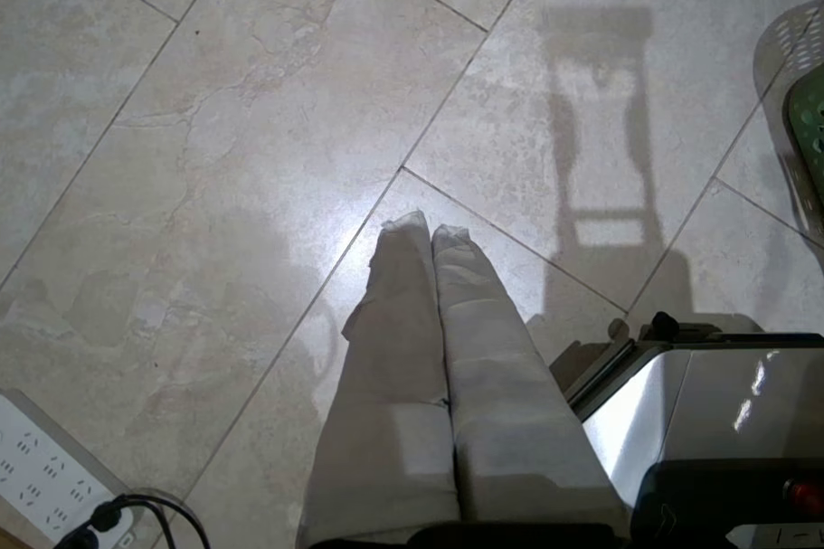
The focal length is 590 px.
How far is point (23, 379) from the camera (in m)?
0.71
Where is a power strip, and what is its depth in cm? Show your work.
Position in the image: (11, 444)
Edges: (6, 499), (65, 433)
Apparent span = √((65 − 6)² + (499 − 433)²) = 89 px
Real span ≈ 9.9 cm
Distance = focal length × real span / apparent span = 590 × 9.9 / 89 = 65.6 cm
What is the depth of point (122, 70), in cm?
73.1
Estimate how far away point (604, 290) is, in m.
0.72
